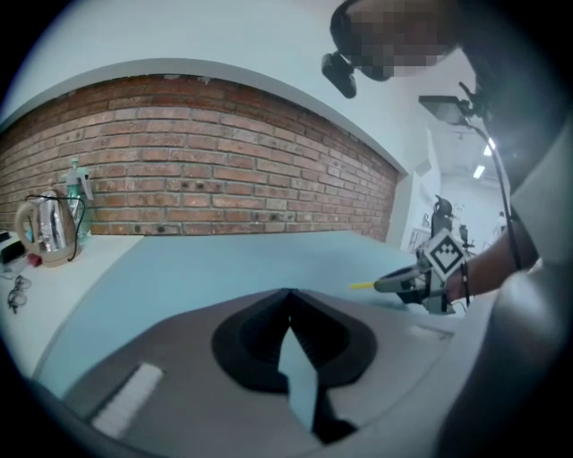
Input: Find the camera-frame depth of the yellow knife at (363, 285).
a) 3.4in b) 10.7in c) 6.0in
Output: b) 10.7in
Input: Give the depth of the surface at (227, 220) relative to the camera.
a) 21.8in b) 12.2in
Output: a) 21.8in
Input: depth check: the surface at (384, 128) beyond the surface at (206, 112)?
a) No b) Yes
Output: b) Yes
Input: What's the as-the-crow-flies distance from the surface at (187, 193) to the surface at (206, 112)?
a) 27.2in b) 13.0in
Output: b) 13.0in
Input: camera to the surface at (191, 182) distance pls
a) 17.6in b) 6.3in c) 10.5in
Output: a) 17.6in
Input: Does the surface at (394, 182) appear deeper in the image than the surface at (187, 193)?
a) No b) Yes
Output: b) Yes
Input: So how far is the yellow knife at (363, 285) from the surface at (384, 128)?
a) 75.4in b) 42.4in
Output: b) 42.4in
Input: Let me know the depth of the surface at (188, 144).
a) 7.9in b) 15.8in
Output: b) 15.8in
